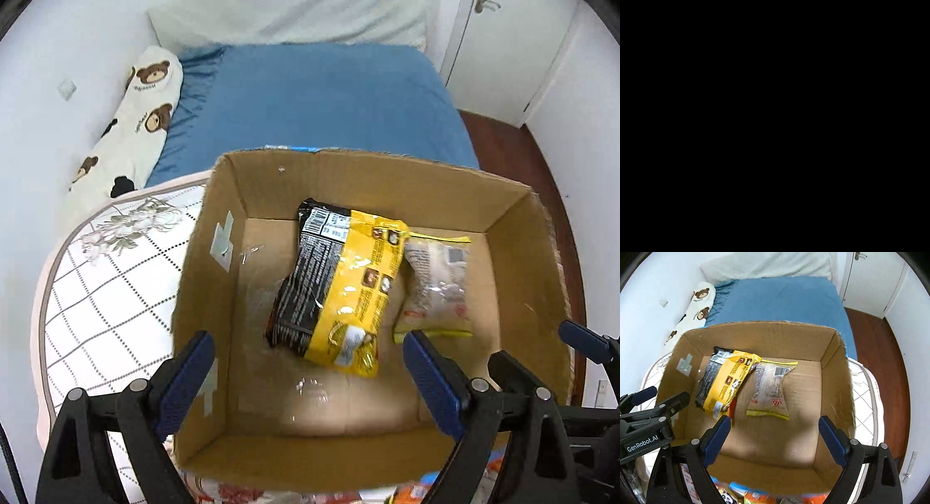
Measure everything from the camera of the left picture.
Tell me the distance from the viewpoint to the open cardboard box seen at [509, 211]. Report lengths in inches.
9.3 inches.

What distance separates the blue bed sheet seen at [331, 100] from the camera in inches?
31.8 inches.

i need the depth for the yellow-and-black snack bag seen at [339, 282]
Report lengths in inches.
8.8 inches.

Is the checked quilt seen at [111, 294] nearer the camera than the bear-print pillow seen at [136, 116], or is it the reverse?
The checked quilt.

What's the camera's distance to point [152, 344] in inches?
8.6 inches.

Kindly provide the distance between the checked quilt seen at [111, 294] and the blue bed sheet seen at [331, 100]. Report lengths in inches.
34.9 inches.

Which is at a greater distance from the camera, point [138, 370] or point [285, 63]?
Point [285, 63].

